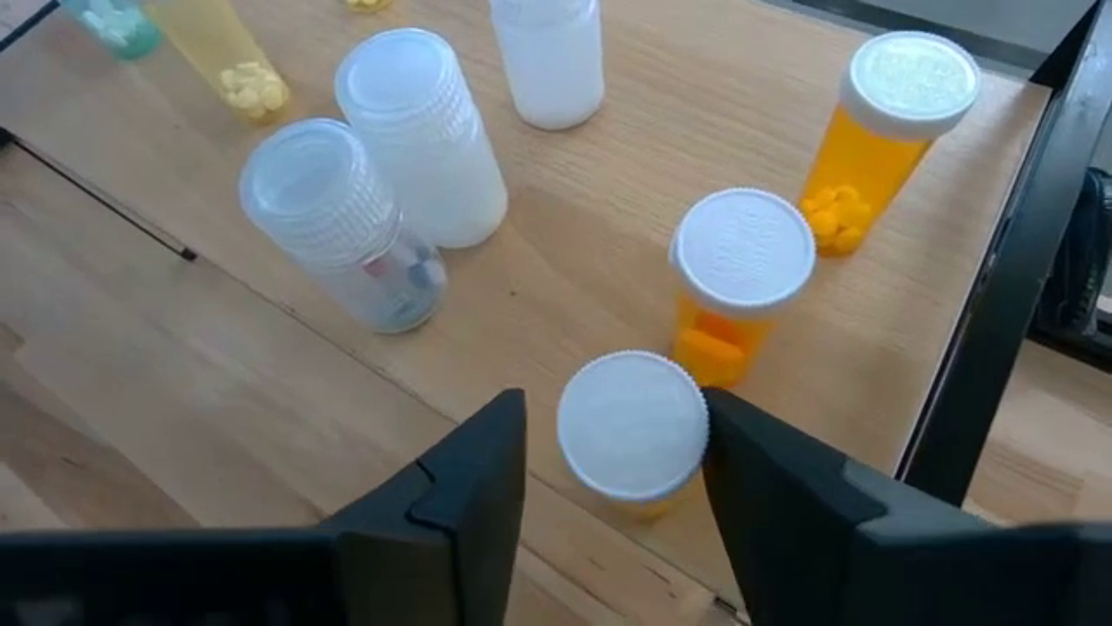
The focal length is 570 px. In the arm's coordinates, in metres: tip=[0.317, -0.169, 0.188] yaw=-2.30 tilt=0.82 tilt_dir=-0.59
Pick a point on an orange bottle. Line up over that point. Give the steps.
Orange bottle: at (633, 426)
Where the gripper would land: (621, 408)
Gap right in the image ≈ 0.002 m
Gap up in the image ≈ -0.007 m
Image right, in the arm's axes = (cos(yaw), sin(yaw)) = (cos(-2.30), sin(-2.30)) = (-0.666, -0.746)
Image up, in the arm's axes = (-sin(yaw), cos(yaw)) = (0.746, -0.666)
Move = gap right × image right + gap up × image up = 0.002 × (-0.666, -0.746) + (-0.007) × (0.746, -0.666) = (-0.007, 0.003) m
Goal = tip + move = (0.317, -0.169) + (-0.007, 0.003) = (0.310, -0.166) m
Distance to move = √((-0.007)² + 0.003²) = 0.008 m
Already lined up (within 0.02 m)? 0.008 < 0.02, so yes
